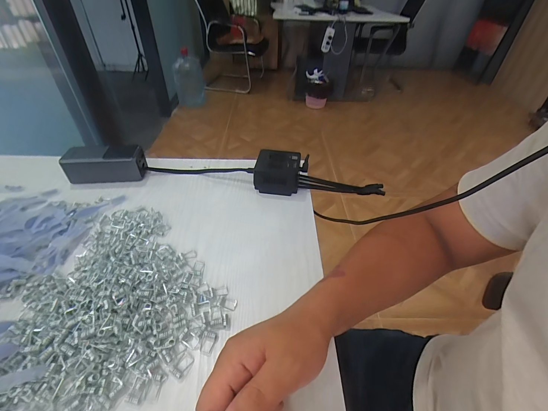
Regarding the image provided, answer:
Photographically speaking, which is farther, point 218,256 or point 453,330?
point 453,330

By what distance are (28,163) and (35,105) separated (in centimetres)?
144.4

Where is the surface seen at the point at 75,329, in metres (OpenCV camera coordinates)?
(-0.209, 0.130, 0.290)

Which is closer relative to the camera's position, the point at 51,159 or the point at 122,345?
the point at 122,345

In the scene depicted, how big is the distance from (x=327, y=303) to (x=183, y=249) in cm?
22.3

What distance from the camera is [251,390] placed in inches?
7.66

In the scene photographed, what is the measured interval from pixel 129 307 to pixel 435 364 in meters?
0.410

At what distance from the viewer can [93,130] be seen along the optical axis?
1.312m

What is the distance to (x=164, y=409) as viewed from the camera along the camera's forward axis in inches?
10.04

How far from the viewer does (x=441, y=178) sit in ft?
6.307

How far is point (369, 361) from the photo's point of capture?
0.425 metres

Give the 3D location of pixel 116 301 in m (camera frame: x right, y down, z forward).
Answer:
(-0.179, 0.109, 0.312)

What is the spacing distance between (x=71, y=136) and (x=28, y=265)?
1728 mm

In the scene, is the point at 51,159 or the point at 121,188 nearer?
the point at 121,188

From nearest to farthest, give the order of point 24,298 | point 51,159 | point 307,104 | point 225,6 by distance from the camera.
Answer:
point 24,298 → point 51,159 → point 225,6 → point 307,104

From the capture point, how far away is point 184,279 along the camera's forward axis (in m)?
0.356

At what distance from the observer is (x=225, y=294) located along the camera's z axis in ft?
1.129

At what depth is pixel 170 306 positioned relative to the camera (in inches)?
12.84

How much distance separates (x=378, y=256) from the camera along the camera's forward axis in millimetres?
335

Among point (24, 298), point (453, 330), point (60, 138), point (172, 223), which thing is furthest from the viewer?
point (60, 138)

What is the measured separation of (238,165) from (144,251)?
0.879 feet

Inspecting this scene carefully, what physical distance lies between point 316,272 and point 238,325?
123mm

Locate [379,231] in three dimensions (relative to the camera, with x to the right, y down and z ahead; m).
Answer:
(0.137, 0.034, 0.358)
